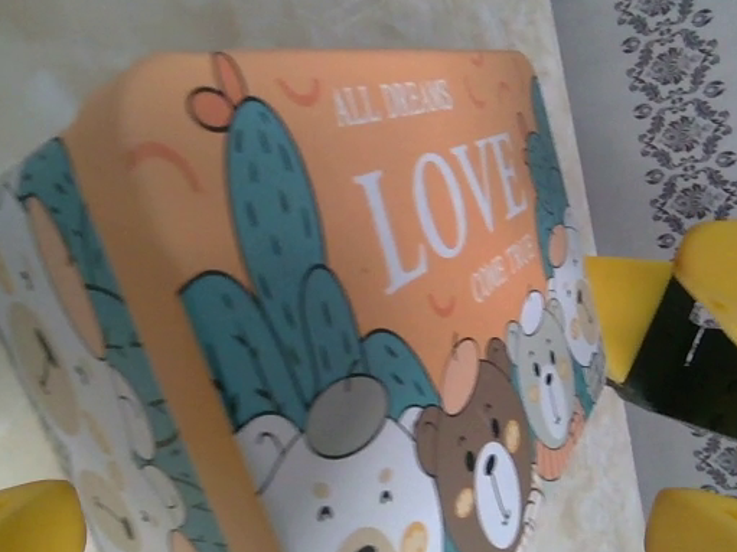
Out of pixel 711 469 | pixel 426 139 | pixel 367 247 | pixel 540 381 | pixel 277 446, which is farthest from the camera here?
pixel 711 469

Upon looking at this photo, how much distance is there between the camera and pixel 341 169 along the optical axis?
0.11m

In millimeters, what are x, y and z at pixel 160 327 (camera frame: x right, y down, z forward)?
(-30, 8, 82)

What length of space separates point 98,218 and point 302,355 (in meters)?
0.04

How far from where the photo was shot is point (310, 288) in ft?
0.32

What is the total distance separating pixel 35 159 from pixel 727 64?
1.791 ft

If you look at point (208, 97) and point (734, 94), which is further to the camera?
point (734, 94)

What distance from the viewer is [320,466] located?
0.301 feet

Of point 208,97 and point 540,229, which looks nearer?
point 208,97

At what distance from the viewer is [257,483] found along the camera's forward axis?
0.08 meters

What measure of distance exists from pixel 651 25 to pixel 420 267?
50.0 centimetres

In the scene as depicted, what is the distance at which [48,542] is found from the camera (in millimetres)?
82

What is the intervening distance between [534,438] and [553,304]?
1.87 inches

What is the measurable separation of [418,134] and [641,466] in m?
0.54

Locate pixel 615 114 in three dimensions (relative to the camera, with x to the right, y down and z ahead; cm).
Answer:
(22.7, -14.9, 53.3)

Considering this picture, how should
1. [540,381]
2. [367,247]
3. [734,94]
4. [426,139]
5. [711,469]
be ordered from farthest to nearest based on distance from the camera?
[711,469] > [734,94] > [540,381] > [426,139] > [367,247]

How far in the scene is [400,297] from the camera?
0.12 metres

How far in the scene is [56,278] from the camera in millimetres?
97

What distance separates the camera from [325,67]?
109mm

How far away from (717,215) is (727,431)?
1.161 feet

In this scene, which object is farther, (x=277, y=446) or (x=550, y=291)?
(x=550, y=291)

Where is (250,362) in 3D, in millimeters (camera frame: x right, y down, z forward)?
(-18, 13, 84)

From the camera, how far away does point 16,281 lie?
4.28 inches
